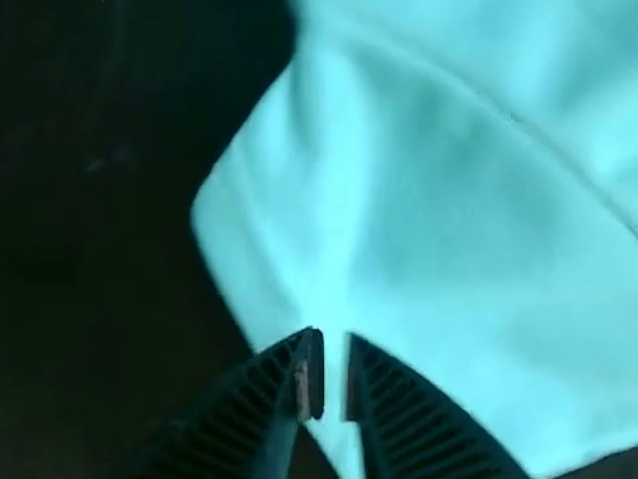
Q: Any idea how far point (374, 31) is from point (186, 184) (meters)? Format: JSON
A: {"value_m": 0.056}
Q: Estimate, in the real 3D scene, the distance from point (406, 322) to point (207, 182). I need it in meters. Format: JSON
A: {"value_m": 0.060}
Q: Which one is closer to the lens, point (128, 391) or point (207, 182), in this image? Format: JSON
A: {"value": "point (207, 182)"}
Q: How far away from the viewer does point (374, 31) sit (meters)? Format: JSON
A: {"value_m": 0.124}
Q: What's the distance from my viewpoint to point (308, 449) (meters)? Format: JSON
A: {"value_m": 0.167}
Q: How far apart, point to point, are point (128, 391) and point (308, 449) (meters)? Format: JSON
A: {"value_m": 0.053}
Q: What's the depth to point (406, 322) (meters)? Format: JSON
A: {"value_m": 0.146}
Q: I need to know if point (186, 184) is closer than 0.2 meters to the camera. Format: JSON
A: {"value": true}
